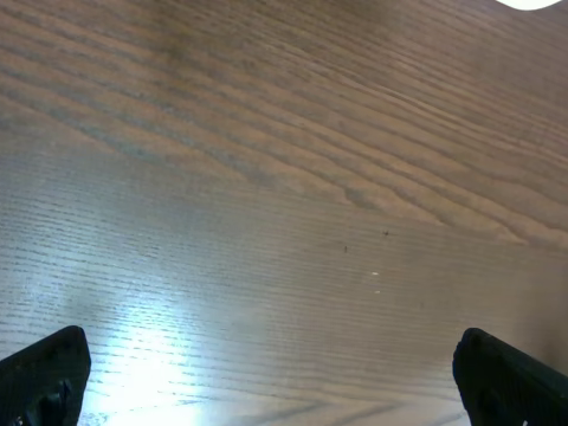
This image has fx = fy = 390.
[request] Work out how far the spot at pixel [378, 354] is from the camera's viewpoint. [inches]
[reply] 13.8 in
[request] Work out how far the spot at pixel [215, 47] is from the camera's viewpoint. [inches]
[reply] 9.9 in
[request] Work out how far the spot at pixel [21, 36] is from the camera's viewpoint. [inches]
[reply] 8.6 in
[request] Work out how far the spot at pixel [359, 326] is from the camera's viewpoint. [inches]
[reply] 13.3 in
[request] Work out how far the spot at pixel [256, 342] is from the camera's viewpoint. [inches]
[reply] 12.2 in
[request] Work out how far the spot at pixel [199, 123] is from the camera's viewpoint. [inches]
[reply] 10.2 in
